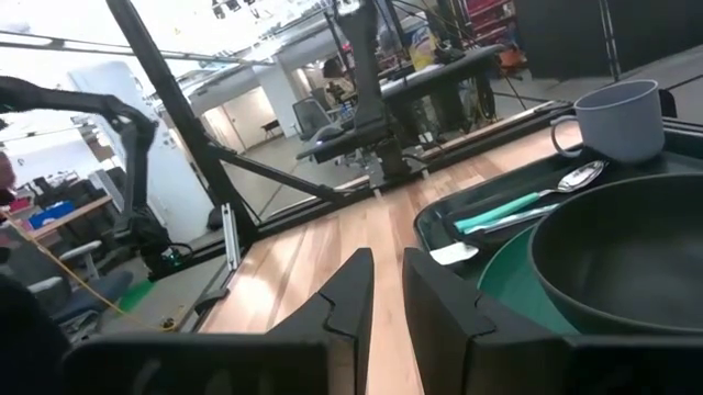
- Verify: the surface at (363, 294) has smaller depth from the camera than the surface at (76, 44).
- yes
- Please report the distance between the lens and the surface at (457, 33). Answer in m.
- 1.34 m
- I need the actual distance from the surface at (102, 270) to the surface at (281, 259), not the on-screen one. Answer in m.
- 2.82 m
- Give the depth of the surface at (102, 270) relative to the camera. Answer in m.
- 2.76 m
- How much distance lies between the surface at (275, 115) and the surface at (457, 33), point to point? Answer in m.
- 3.47 m
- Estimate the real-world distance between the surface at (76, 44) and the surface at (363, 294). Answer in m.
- 4.14 m
